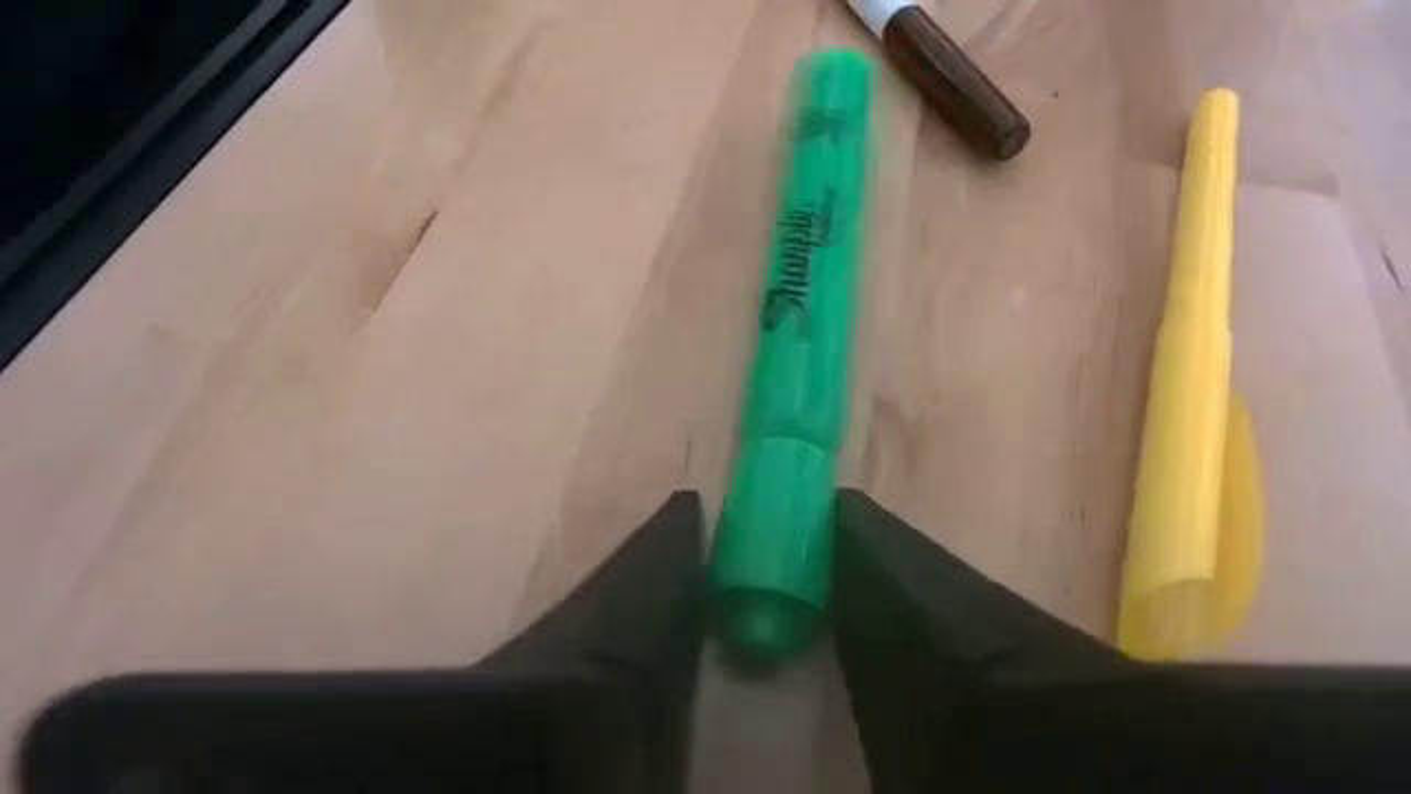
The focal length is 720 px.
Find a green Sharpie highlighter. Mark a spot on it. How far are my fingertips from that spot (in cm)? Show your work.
Where the fingertips would meet: at (769, 524), depth ≈ 10.9 cm
Green Sharpie highlighter: at (772, 561), depth ≈ 8.9 cm
Forward = object depth - fingertip depth = 8.9 - 10.9 = -2.0 cm
Right of the fingertips ≈ -0.1 cm
Down from the fingertips ≈ 0.1 cm
Total distance = √(forward² + right² + down²) = √((-2.0)² + (-0.1)² + 0.1²) = 2.0 cm
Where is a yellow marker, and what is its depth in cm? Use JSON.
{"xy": [1198, 506], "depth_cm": 9.8}
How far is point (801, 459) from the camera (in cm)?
9.6
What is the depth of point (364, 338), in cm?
11.9
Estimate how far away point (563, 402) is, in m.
0.114
